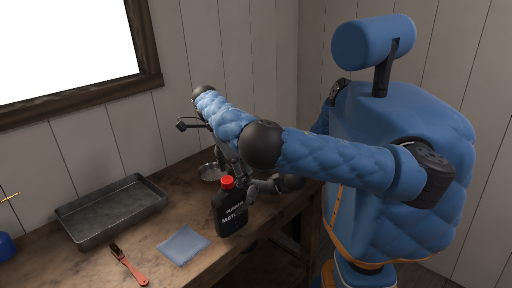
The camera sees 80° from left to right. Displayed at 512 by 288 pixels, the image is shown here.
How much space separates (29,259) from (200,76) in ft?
3.219

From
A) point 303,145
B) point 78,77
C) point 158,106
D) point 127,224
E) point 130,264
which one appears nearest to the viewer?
point 303,145

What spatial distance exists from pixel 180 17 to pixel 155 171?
2.338 ft

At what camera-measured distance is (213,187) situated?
1.297 meters

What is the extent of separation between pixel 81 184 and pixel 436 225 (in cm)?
123.9

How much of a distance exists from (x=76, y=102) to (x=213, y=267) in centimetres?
76.1

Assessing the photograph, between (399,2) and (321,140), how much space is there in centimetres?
127.4

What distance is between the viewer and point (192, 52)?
1411 millimetres

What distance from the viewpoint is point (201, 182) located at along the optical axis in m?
1.334

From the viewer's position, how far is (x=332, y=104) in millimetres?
1039

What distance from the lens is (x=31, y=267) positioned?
37.80 inches

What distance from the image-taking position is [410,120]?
2.172 feet

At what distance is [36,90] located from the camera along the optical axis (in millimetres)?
1076

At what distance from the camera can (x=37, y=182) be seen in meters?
1.102

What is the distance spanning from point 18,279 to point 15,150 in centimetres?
41.3

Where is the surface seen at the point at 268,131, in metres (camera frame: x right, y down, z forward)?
(0.022, -0.022, 0.523)

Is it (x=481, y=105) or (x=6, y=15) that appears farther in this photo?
(x=481, y=105)

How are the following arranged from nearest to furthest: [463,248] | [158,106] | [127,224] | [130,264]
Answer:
1. [130,264]
2. [127,224]
3. [158,106]
4. [463,248]

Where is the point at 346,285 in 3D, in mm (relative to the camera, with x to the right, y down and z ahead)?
(306, 478, 1025)

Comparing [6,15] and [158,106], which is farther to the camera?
[158,106]

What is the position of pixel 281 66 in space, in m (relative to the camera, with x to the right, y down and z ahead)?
(0.160, -0.487, 1.908)

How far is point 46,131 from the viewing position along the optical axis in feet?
3.527

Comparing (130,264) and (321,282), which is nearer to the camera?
(130,264)
